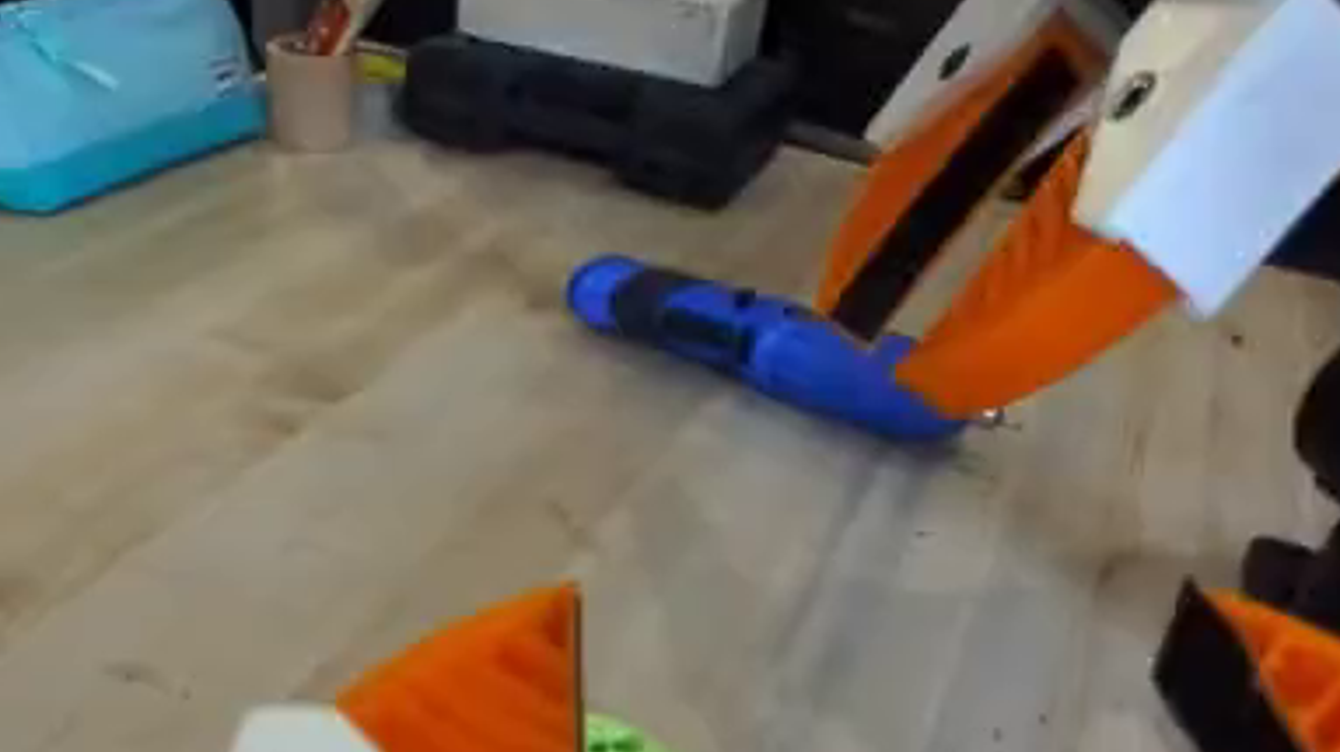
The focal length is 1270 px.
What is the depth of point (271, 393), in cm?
58.5
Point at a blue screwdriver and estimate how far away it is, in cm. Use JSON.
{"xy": [760, 344], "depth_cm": 61.1}
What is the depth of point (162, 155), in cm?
79.0
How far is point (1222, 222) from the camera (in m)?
0.240
